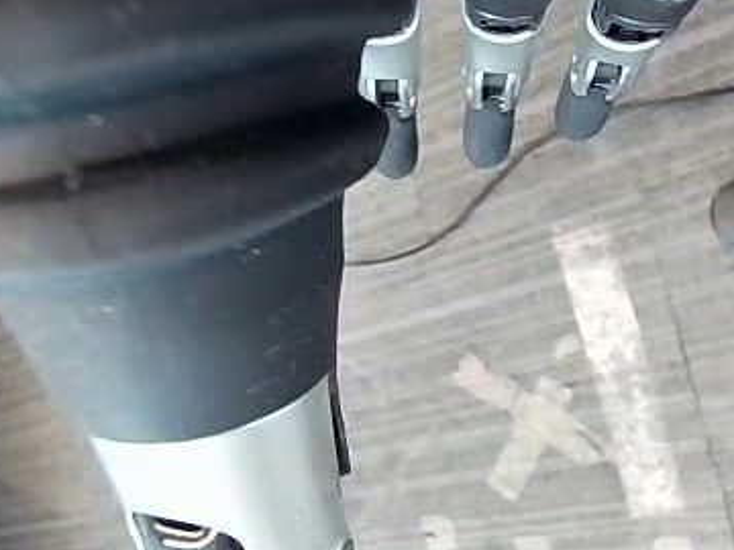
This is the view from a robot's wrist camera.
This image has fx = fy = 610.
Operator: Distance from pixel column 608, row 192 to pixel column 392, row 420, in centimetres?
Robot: ~36.9 cm.
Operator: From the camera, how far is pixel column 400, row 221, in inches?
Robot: ~28.6 in.
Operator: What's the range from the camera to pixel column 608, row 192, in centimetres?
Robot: ~61.3 cm.
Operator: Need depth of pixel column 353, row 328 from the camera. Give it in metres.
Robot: ~0.768 m.
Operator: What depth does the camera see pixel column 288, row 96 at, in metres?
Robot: ~0.052 m.
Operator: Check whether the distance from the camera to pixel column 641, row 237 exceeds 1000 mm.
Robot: No.
